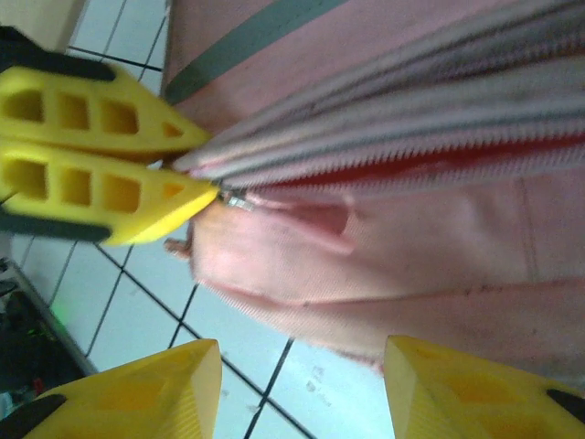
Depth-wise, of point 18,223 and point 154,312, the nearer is point 18,223.
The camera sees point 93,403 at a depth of 63 mm.
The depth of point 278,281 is 129 mm.
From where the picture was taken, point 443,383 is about 66 mm away.
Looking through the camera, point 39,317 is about 417 mm away.
